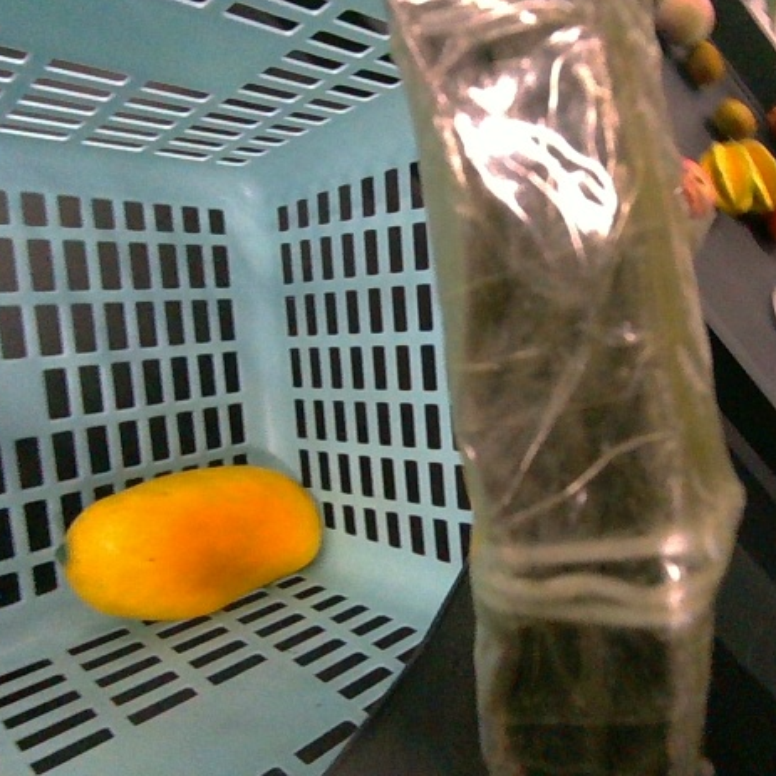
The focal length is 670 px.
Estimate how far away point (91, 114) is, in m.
0.250
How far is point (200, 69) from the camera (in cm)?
23.3
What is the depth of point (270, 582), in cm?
31.4
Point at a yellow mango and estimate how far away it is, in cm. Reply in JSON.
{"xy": [191, 543], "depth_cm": 28.1}
